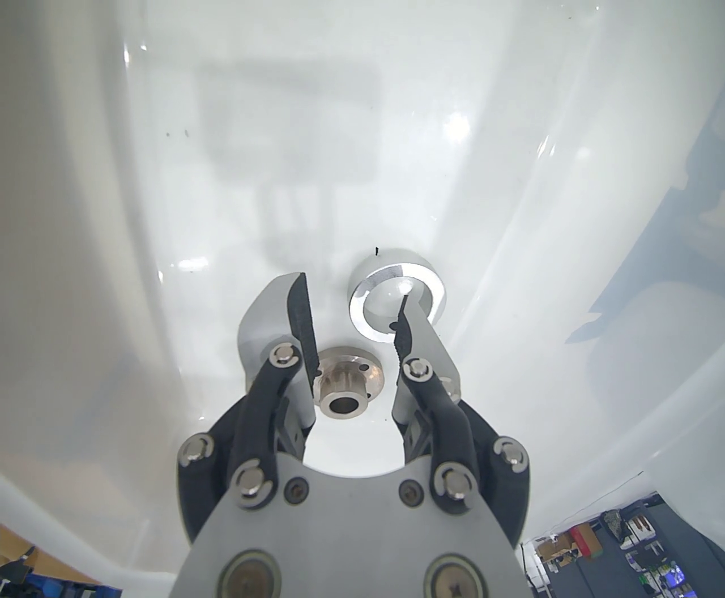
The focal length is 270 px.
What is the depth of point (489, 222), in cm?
13.4
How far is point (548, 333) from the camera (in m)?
0.186
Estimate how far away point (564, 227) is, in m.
0.139
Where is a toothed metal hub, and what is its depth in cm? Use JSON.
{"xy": [343, 390], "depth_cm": 15.9}
